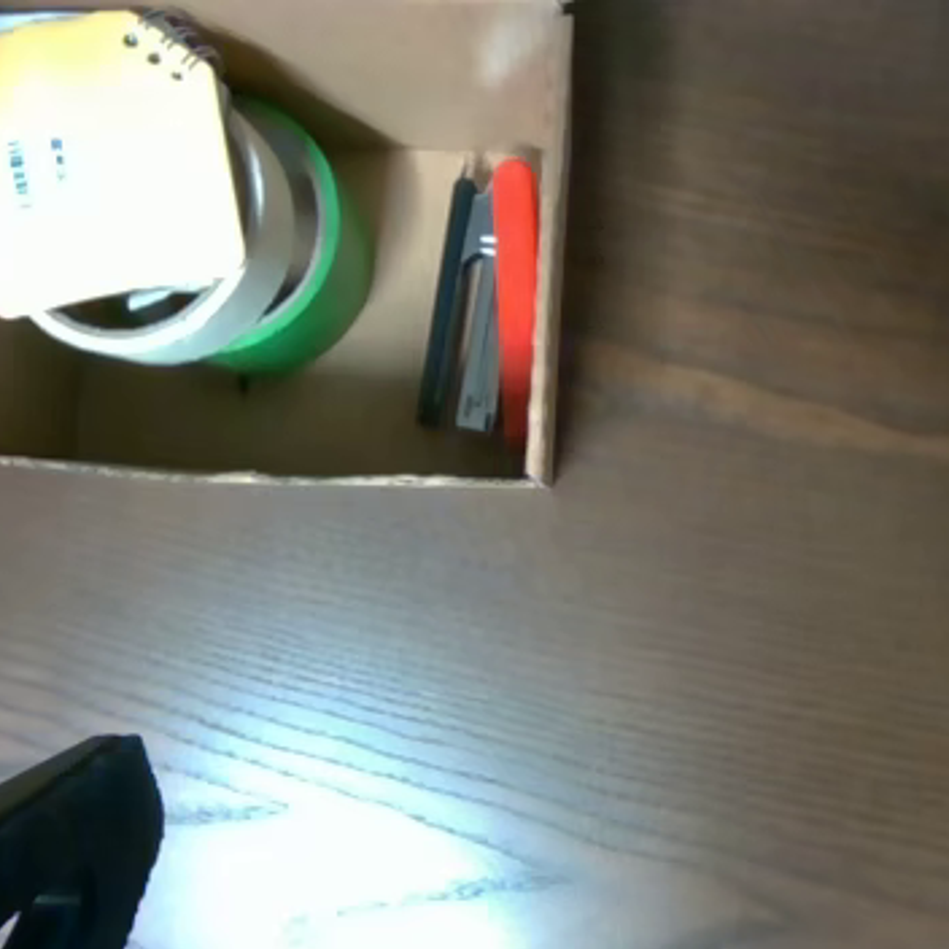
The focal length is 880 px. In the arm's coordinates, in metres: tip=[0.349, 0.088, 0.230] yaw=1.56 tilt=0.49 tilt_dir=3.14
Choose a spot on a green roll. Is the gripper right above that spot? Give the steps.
Green roll: pixel (314, 314)
Going straight down, the gripper lands at: (569, 613)
Offset right in the image ≈ -0.088 m
Offset up in the image ≈ 0.105 m
Image right, in the arm's axes = (cos(yaw), sin(yaw)) = (cos(1.56), sin(1.56)) = (0.011, 1.000)
Image up, in the arm's axes = (-sin(yaw), cos(yaw)) = (-1.000, 0.011)
Move = offset right × image right + offset up × image up = -0.088 × (0.011, 1.000) + 0.105 × (-1.000, 0.011) = (-0.106, -0.087) m
New position = tip + move = (0.349, 0.088) + (-0.106, -0.087) = (0.243, 0.001) m
Distance to move = √((-0.106)² + (-0.087)²) = 0.137 m
Lined up (within 0.02 m)? 0.137 ≥ 0.02, so no
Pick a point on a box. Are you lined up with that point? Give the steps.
Box: pixel (421, 82)
Going straight down, the gripper lands at: (569, 613)
Offset right in the image ≈ -0.050 m
Offset up in the image ≈ 0.179 m
Image right, in the arm's axes = (cos(yaw), sin(yaw)) = (cos(1.56), sin(1.56)) = (0.011, 1.000)
Image up, in the arm's axes = (-sin(yaw), cos(yaw)) = (-1.000, 0.011)
Move = offset right × image right + offset up × image up = -0.050 × (0.011, 1.000) + 0.179 × (-1.000, 0.011) = (-0.180, -0.048) m
New position = tip + move = (0.349, 0.088) + (-0.180, -0.048) = (0.169, 0.040) m
Distance to move = √((-0.180)² + (-0.048)²) = 0.186 m
Lined up (within 0.02 m)? 0.186 ≥ 0.02, so no
